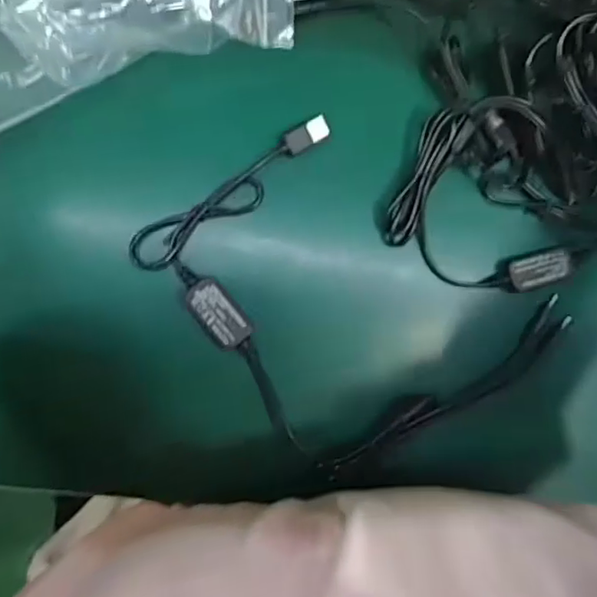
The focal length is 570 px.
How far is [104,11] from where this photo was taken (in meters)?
0.277

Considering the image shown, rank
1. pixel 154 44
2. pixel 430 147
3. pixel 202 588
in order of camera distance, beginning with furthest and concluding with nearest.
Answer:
pixel 430 147 > pixel 154 44 > pixel 202 588

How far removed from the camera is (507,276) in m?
0.353

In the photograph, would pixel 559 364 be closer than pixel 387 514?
No

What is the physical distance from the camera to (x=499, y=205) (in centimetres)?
36.3

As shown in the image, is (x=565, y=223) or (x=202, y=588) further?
(x=565, y=223)

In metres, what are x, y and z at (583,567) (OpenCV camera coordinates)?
(0.106, 0.099, 0.210)

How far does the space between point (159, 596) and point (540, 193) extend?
30.5 cm

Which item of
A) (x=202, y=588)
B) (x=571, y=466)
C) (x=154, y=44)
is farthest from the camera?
(x=571, y=466)

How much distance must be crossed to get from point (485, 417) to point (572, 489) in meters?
0.079

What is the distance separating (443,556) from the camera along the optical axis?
23.1 centimetres

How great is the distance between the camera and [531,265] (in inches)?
13.76

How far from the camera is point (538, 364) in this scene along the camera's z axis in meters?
0.363

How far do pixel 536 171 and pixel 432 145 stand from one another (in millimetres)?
77

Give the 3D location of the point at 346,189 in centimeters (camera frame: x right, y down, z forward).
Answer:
(3.3, -7.4, 39.0)

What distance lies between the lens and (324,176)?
1.279 ft

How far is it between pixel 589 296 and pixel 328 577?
24.4 centimetres

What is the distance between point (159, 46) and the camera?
304 millimetres

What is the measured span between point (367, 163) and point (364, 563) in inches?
9.94

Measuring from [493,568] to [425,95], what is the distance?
27.7 centimetres

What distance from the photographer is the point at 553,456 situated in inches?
14.41

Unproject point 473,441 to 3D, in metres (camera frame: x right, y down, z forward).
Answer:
(0.108, 0.088, 0.351)

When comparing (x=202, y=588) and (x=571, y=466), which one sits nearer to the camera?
(x=202, y=588)
